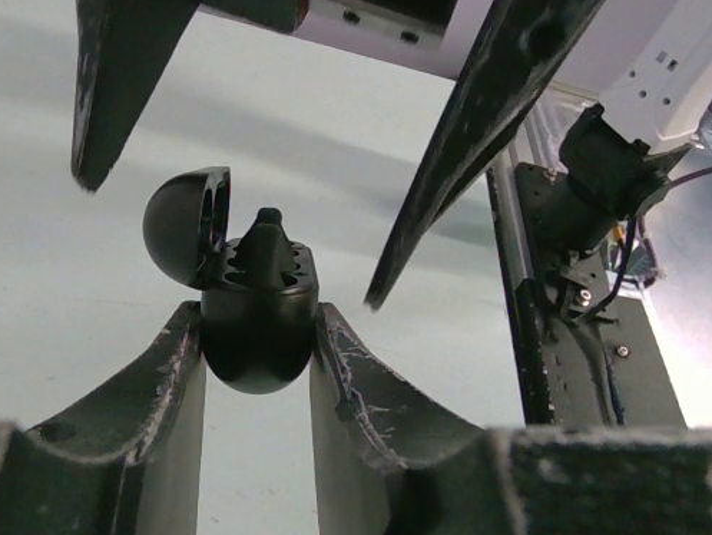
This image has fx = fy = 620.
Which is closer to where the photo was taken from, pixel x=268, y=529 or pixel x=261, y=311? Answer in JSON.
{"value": "pixel x=261, y=311"}
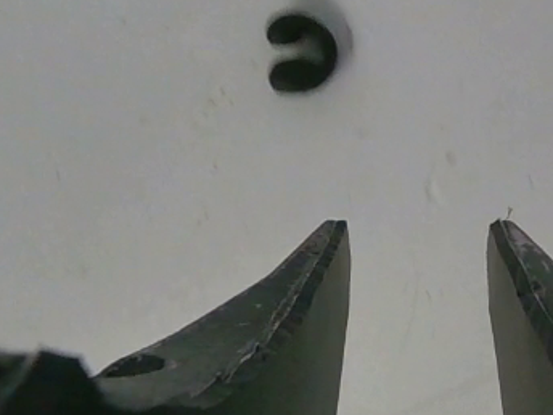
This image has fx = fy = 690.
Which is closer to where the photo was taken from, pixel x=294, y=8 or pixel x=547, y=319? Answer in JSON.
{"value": "pixel x=547, y=319"}
